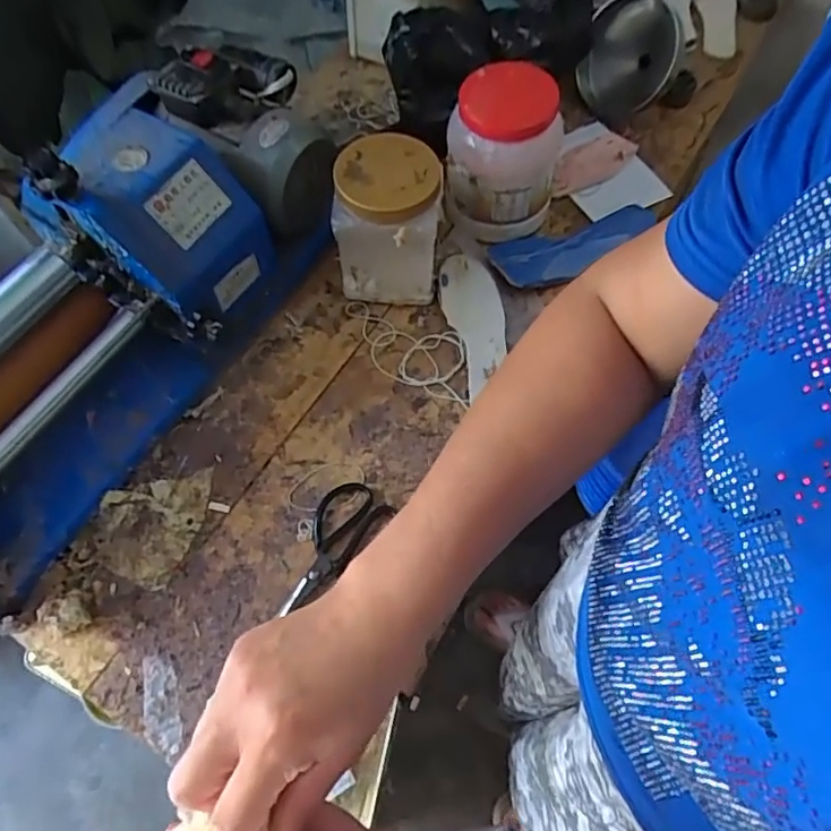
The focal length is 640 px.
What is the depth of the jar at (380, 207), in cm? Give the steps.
Edges: (391, 132), (386, 304)
Actual span ≈ 21.0 cm
Span in the image = sqrt((391 - 386)^2 + (304 - 132)^2) = 172 px
Depth = focal length * actual span / span in the image = 640 * 21.0 / 172 = 78.1 cm
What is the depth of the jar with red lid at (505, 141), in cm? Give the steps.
Edges: (506, 61), (500, 242)
Actual span ≈ 23.3 cm
Span in the image = sqrt((506 - 500)^2 + (242 - 61)^2) = 181 px
Depth = focal length * actual span / span in the image = 640 * 23.3 / 181 = 82.4 cm
